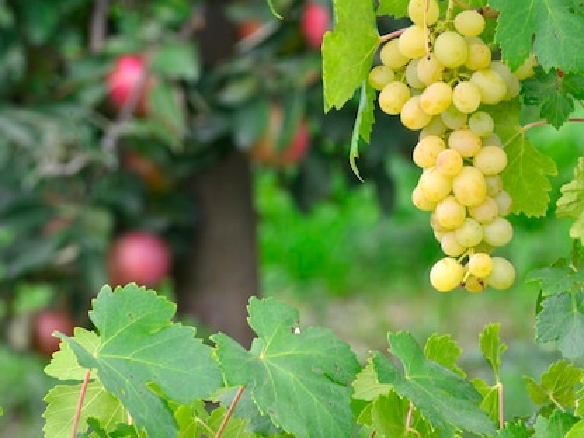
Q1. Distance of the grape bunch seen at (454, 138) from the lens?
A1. Close to 1.21 m.

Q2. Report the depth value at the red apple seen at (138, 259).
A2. Roughly 2.80 m from the viewpoint.

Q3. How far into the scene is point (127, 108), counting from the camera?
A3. 2.68 m from the camera.

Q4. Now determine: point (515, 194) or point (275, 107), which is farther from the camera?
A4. Point (275, 107).

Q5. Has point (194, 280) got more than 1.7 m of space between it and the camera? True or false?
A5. True.

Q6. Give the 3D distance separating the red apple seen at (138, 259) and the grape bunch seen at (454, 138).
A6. The distance is about 1.66 m.

